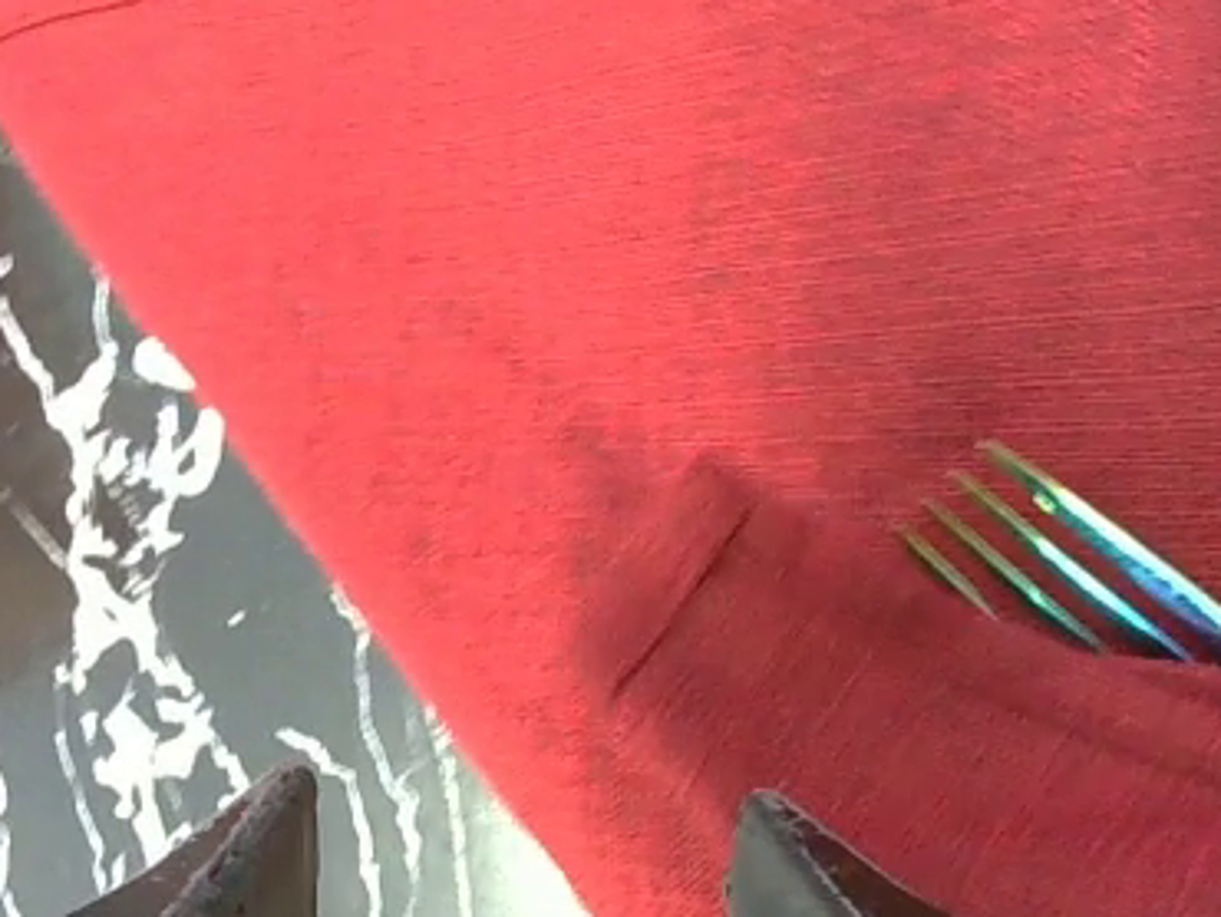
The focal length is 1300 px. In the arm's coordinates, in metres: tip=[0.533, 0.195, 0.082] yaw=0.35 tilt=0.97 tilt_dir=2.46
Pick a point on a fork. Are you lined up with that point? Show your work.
Fork: at (1212, 625)
Going straight down, the gripper lands at: (721, 755)
Gap right in the picture ≈ 0.063 m
Gap up in the picture ≈ 0.021 m
Picture right, in the arm's axes = (cos(yaw), sin(yaw)) = (cos(0.35), sin(0.35)) = (0.939, 0.343)
Picture up, in the arm's axes = (-sin(yaw), cos(yaw)) = (-0.343, 0.939)
Move = gap right × picture right + gap up × picture up = 0.063 × (0.939, 0.343) + 0.021 × (-0.343, 0.939) = (0.052, 0.041) m
Target = tip + move = (0.533, 0.195) + (0.052, 0.041) = (0.585, 0.236) m
Length of the move = √(0.052² + 0.041²) = 0.066 m
Lined up (within 0.02 m)? 0.066 ≥ 0.02, so no
